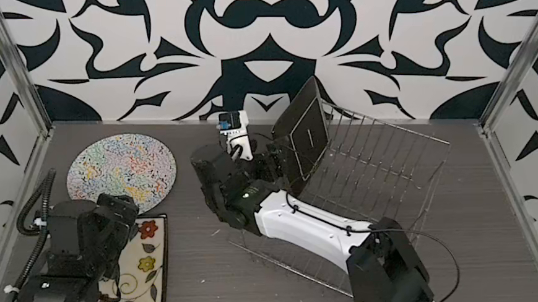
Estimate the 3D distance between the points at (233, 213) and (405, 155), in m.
0.541
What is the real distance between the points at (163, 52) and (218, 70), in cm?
13.9
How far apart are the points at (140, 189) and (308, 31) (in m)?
0.535
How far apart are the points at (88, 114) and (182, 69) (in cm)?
29.4
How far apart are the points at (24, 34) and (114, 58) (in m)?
0.204
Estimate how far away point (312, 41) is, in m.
1.107
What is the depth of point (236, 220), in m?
0.736
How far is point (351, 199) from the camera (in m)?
1.037
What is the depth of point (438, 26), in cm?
107.9
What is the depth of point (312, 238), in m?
0.660
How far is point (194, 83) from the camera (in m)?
1.188
